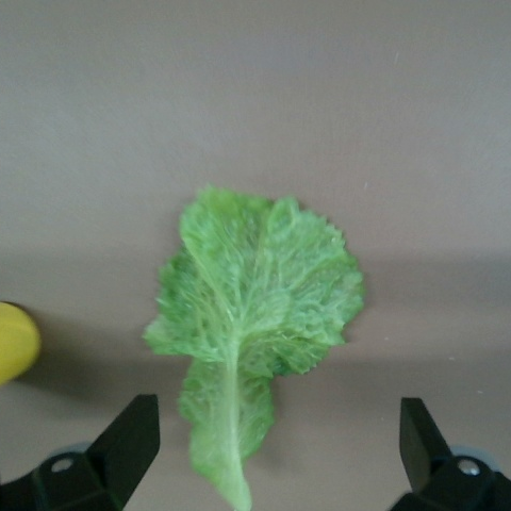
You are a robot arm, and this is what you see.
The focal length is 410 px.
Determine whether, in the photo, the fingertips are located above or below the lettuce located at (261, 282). below
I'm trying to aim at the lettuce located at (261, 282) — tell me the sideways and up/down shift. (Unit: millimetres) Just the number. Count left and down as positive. (+15, -38)
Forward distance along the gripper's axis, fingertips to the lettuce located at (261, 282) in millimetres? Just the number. 68
